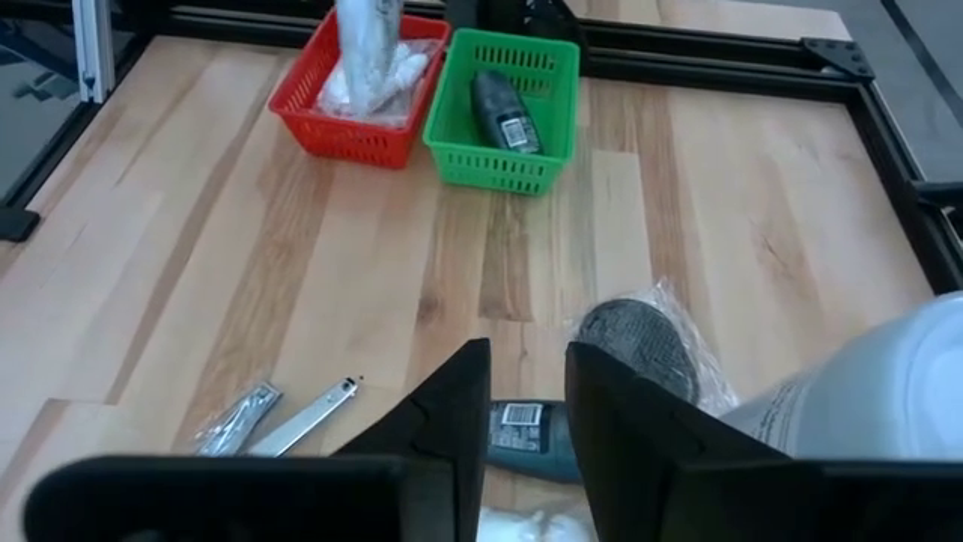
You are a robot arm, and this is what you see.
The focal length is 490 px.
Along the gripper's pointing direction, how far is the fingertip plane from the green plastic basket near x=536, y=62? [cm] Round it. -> around 39 cm
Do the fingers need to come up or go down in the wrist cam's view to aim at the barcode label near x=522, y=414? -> down
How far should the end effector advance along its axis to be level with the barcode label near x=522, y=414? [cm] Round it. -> around 14 cm
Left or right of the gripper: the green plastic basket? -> right
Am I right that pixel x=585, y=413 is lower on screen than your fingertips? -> yes
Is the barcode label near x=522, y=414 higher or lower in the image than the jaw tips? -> lower
